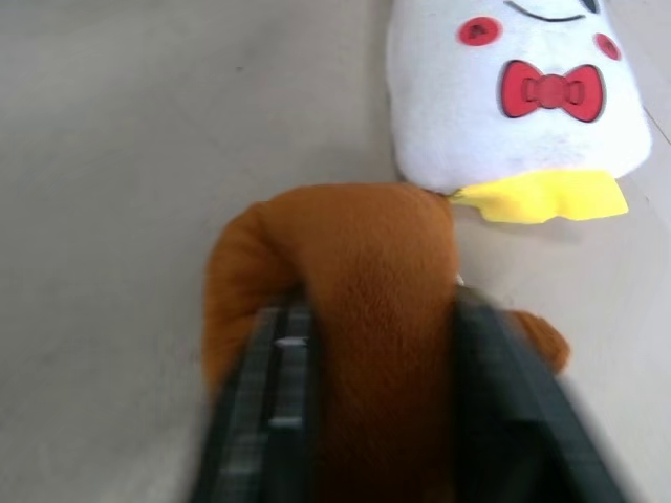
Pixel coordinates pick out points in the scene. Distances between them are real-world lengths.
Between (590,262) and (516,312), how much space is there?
7.6 centimetres

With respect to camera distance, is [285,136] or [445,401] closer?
[445,401]

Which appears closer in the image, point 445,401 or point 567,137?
point 445,401

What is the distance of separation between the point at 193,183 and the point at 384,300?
6.5cm

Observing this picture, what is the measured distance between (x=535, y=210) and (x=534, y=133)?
0.023 metres

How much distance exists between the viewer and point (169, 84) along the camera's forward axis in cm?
11.6

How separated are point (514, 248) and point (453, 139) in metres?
0.045

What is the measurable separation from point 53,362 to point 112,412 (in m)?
0.017

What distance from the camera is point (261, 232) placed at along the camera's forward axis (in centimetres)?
9.3

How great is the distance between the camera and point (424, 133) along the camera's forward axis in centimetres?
12.0

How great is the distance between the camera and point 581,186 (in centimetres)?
11.8

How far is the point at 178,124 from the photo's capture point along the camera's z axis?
11.4cm

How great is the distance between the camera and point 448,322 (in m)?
0.076

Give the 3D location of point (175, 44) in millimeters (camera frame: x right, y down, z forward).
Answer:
(-45, -61, 119)

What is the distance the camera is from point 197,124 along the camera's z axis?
0.116 metres

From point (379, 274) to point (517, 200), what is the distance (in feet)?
0.215

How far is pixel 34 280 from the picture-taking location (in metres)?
0.094

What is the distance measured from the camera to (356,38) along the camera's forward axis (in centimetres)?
14.1

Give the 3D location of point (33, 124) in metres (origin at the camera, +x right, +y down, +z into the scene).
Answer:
(-0.074, -0.032, 0.102)

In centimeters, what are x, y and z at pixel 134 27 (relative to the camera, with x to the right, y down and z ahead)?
(-5.6, -6.4, 11.6)
